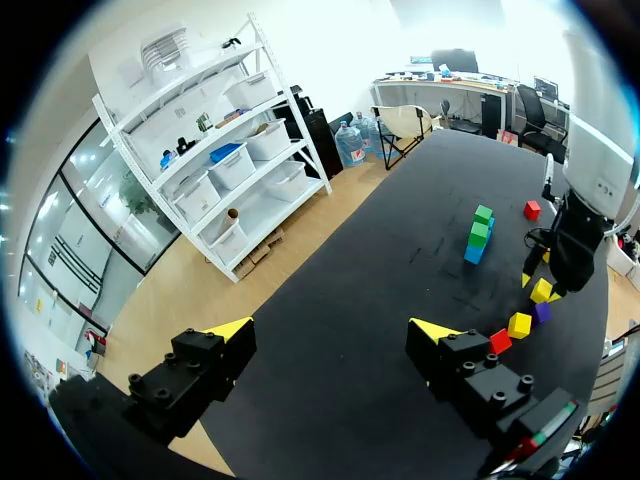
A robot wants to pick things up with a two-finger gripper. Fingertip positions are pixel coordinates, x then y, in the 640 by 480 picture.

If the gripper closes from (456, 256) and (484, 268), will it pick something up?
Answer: No

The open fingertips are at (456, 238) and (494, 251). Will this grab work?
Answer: Yes

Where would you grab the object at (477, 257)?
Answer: [[463, 239], [489, 249]]

